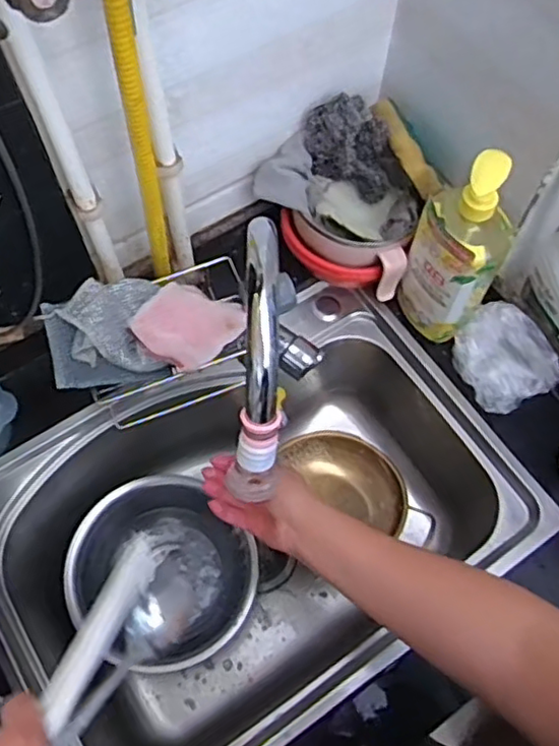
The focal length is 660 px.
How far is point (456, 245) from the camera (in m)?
0.678
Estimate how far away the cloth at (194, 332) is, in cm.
64.1
